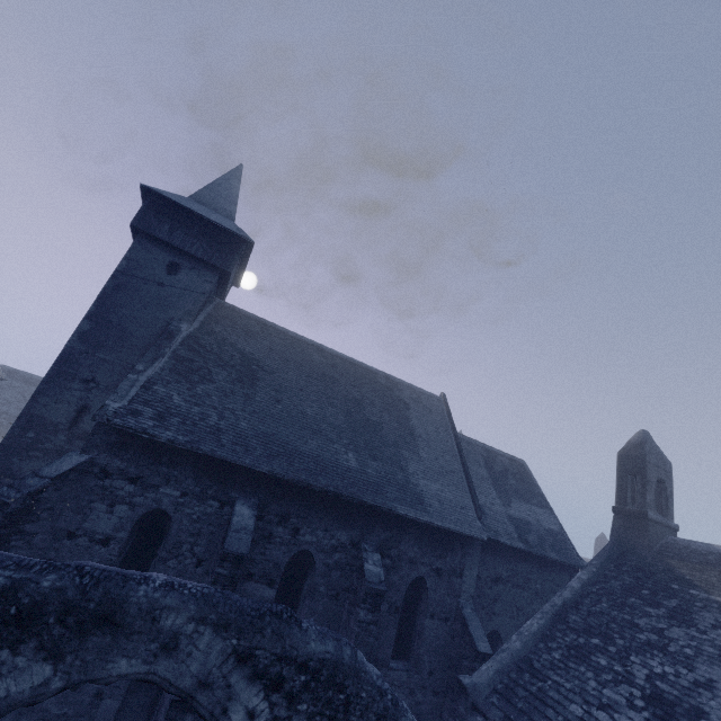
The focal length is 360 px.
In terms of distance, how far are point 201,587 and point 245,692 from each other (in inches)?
70.5

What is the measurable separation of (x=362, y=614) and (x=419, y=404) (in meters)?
9.63

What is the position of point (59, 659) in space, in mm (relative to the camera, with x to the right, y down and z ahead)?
(-4480, 4447, 5359)

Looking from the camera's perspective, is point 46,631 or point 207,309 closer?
point 46,631

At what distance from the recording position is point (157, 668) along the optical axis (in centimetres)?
571

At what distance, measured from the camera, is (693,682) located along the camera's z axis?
28.5 ft

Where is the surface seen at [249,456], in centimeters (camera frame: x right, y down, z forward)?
(-329, 286, 1070)

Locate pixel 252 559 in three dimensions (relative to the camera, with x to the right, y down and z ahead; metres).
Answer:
(-3.11, 5.74, 10.41)

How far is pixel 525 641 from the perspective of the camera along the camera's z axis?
1140 cm

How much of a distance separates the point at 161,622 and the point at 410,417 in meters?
12.4

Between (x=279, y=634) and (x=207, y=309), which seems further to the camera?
(x=207, y=309)

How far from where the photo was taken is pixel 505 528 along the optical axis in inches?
588

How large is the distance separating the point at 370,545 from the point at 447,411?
344 inches

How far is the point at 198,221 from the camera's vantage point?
1434 cm

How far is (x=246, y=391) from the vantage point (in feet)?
41.8

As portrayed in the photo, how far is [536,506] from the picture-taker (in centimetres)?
1764

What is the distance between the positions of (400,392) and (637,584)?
10992 millimetres

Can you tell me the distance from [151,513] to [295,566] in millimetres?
4514

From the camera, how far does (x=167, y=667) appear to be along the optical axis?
575cm

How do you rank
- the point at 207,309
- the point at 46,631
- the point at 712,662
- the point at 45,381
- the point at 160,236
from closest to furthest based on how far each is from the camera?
the point at 46,631 < the point at 712,662 < the point at 45,381 < the point at 160,236 < the point at 207,309

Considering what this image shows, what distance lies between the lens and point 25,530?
811 centimetres

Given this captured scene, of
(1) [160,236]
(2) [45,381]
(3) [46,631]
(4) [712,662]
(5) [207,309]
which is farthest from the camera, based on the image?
(5) [207,309]

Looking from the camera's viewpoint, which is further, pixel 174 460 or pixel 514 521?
pixel 514 521
